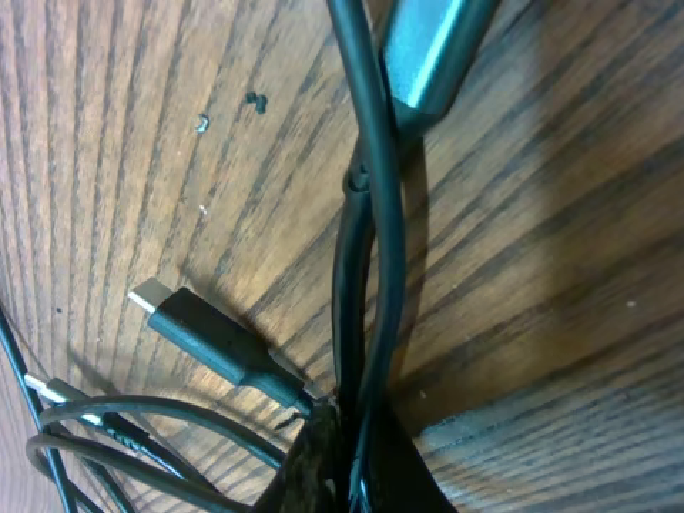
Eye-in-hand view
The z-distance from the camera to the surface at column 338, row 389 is 9.1 centimeters.
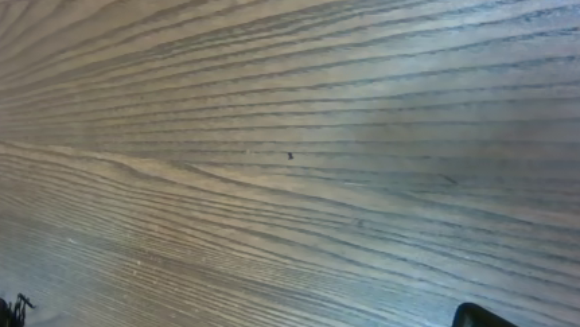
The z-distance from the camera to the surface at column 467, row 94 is 21.5 centimeters.
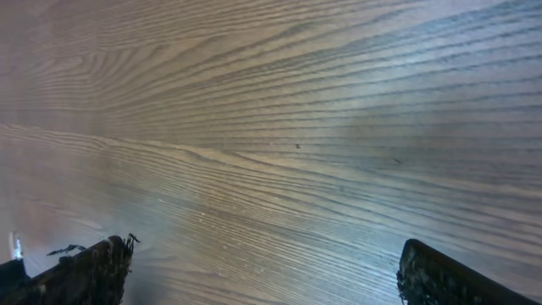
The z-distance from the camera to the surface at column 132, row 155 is 39.7 centimeters.
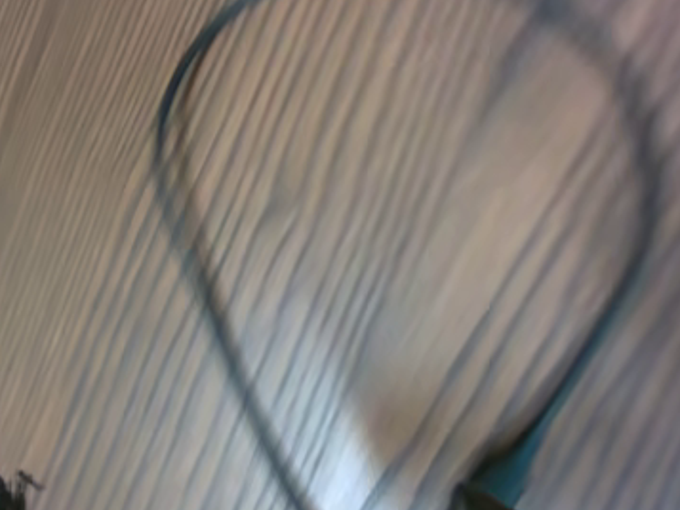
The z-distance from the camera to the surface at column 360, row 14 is 24.4 centimeters.
